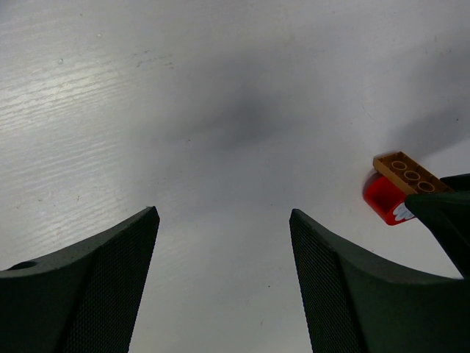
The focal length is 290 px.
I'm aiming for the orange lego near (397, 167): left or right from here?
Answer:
Should be right.
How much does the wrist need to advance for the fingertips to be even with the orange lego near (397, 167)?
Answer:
Estimated 9.5 centimetres.
